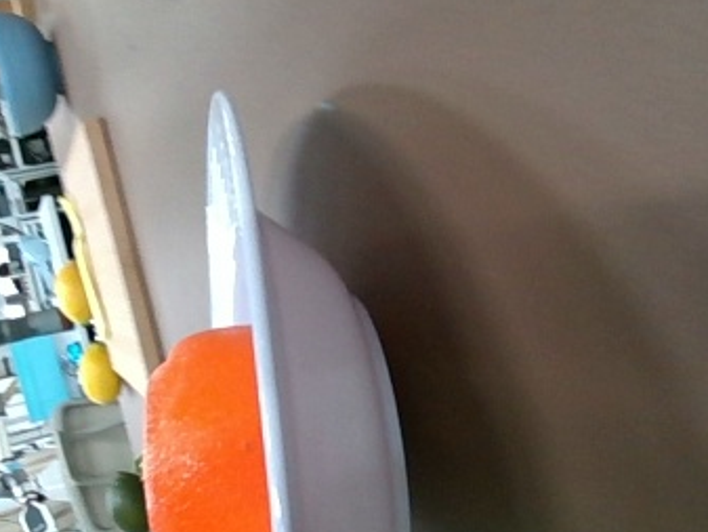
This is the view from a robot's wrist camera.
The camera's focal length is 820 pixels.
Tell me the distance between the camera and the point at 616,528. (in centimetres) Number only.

15.2

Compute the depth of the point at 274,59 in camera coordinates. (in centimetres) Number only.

26.9

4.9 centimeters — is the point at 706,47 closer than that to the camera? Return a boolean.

False

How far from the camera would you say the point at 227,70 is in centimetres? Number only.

31.9

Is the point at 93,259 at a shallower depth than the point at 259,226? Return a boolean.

False

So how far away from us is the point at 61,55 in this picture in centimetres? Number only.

82.6

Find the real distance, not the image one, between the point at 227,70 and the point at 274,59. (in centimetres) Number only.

5.5

